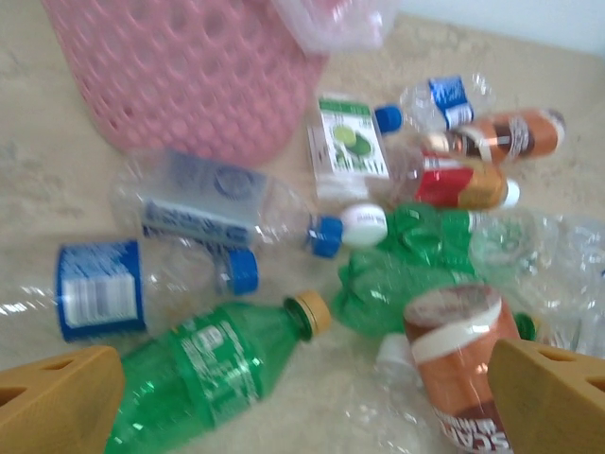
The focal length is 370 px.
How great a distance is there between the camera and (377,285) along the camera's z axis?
0.815ft

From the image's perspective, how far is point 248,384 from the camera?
192 millimetres

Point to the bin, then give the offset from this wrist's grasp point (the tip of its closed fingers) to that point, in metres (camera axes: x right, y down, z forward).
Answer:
(189, 85), offset (-0.068, -0.120, 0.132)

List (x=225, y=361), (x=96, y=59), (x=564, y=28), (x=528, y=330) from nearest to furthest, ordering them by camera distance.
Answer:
(x=225, y=361)
(x=96, y=59)
(x=528, y=330)
(x=564, y=28)

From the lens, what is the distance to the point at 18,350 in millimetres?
219

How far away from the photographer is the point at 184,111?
245 mm

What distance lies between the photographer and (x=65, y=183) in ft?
0.930

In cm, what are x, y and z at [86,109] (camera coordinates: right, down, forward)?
(-19.0, -10.3, 32.6)

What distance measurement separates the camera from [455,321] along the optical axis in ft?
0.625

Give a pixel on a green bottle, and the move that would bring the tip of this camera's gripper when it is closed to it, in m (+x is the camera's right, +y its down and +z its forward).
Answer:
(213, 373), offset (-0.044, 0.040, 0.090)

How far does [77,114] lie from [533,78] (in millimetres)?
648

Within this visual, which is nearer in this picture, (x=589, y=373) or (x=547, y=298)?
(x=589, y=373)

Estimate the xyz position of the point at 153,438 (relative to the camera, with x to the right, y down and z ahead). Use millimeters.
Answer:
(-69, 102, 174)

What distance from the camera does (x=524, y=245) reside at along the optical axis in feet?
0.844

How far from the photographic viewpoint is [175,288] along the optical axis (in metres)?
0.219

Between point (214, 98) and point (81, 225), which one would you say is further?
point (81, 225)

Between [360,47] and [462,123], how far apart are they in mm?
229

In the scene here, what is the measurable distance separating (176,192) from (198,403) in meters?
0.129

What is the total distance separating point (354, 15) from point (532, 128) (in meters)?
0.282
